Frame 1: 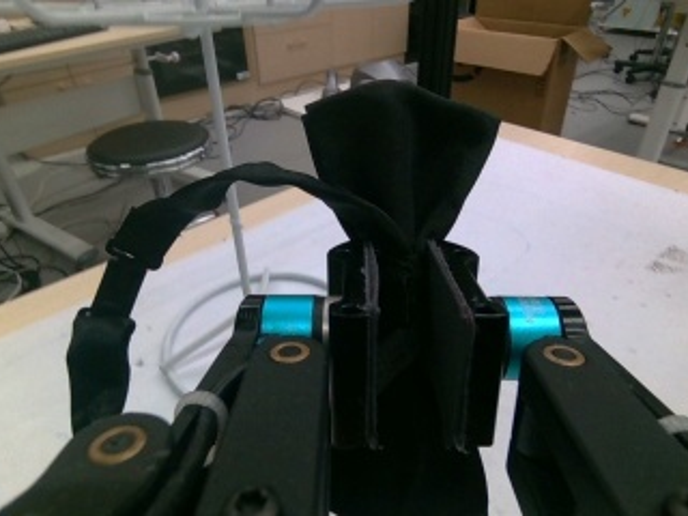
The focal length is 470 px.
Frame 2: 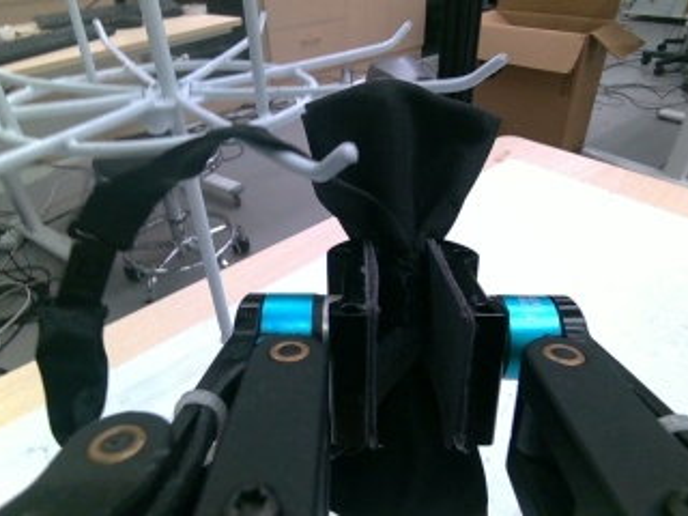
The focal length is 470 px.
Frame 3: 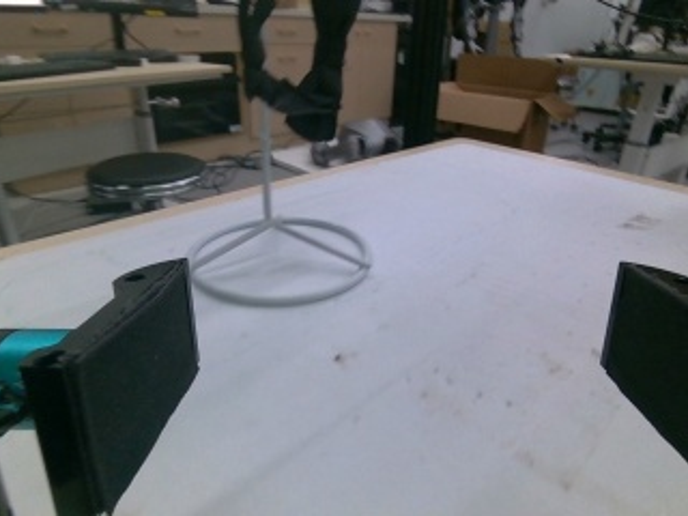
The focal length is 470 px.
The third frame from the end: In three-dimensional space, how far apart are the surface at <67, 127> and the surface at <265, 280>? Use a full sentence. The vector from the surface at <67, 127> to the surface at <265, 280> has a length of 1.64m.
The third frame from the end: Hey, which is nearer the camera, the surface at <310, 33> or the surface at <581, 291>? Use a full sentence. Of the surface at <310, 33> and the surface at <581, 291>, the shallower in depth is the surface at <581, 291>.
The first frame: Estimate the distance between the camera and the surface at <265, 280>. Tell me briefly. The scene depth at the surface at <265, 280> is 0.37m.
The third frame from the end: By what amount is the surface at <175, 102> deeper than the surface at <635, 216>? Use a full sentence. The offset in depth of the surface at <175, 102> relative to the surface at <635, 216> is 2.01m.
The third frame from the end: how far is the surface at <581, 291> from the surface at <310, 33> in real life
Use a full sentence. The real-world distance between the surface at <310, 33> and the surface at <581, 291> is approximately 2.93m.
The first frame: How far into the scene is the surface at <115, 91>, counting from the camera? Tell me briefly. The surface at <115, 91> lies at roughly 1.74m from the camera.
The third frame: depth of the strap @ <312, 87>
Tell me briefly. The strap @ <312, 87> has a depth from the camera of 0.28m.
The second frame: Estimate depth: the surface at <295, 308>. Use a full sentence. The distance between the lens and the surface at <295, 308> is 0.08m.
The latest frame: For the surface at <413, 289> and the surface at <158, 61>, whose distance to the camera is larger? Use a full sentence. Of the pair the surface at <413, 289> and the surface at <158, 61>, the one farther out is the surface at <158, 61>.
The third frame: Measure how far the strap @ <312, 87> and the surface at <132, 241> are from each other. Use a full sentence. The distance of the strap @ <312, 87> from the surface at <132, 241> is about 0.20m.
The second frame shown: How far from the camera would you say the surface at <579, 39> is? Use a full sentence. Relative to the camera, the surface at <579, 39> sits at a depth of 1.65m.
